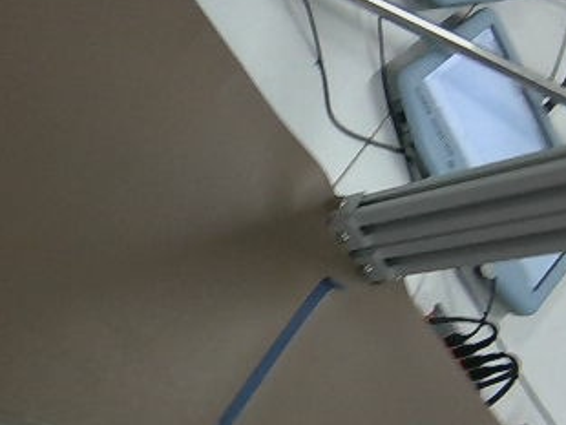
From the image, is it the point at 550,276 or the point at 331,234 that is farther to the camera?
the point at 550,276

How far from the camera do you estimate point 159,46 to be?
0.560m

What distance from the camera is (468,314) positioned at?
2.757 ft

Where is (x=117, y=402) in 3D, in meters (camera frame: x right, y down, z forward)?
(-0.097, 0.112, 0.487)

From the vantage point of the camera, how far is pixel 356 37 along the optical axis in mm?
841

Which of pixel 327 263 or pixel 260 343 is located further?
pixel 327 263

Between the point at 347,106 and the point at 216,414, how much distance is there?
374 millimetres

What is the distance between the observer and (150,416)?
500 mm

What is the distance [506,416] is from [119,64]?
54.7 centimetres

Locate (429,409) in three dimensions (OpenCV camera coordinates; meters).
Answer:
(0.111, 0.151, 0.659)

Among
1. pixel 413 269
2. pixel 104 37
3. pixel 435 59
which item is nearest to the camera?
pixel 104 37

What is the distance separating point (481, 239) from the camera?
0.556m

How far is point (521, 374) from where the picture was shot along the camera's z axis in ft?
2.926

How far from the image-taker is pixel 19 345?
0.454 m

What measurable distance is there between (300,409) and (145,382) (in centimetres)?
12.4

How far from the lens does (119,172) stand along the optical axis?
0.519 m

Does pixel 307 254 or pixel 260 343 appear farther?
pixel 307 254

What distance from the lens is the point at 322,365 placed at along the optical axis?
0.597 meters

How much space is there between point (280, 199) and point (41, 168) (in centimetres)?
18.3

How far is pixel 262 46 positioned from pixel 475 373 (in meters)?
0.352

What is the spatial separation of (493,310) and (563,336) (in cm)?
11.3

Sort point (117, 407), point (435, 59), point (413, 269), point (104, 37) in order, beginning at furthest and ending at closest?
point (435, 59) > point (413, 269) > point (104, 37) > point (117, 407)

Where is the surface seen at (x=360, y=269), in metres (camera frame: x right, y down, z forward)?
(0.057, 0.042, 0.639)
